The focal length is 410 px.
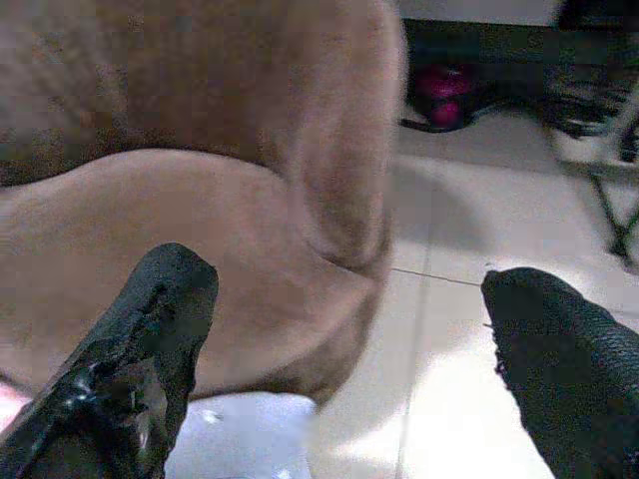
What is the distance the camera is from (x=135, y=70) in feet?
2.533

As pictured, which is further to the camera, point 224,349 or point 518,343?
point 224,349

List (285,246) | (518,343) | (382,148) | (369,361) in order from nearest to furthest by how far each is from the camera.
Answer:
(518,343) → (382,148) → (285,246) → (369,361)

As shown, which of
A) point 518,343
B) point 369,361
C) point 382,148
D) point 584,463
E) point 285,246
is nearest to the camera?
point 584,463

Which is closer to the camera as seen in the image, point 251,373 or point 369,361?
point 251,373

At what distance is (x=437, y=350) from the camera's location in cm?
88.9

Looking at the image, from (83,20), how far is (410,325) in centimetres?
91.2

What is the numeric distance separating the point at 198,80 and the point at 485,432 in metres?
0.860

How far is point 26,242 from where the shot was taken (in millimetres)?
629

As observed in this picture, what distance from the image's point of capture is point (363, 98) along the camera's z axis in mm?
495

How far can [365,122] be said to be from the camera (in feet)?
1.612

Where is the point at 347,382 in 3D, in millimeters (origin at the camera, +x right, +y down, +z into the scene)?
(59, 309, 842)

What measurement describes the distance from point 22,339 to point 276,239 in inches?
14.42

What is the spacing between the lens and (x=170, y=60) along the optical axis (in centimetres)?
74.9

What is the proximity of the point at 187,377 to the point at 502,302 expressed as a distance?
0.072 m

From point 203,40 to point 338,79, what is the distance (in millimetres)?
346

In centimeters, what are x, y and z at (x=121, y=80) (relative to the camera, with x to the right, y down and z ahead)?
(-38.9, -30.4, 78.5)

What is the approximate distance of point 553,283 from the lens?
0.084 metres

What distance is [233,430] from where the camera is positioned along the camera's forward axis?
0.445 m

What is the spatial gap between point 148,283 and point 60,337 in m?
0.561

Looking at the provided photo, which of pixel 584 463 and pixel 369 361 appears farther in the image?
pixel 369 361

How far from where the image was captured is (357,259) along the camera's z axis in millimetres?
587

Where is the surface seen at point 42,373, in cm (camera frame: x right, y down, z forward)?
(-35.0, 17.5, 50.6)
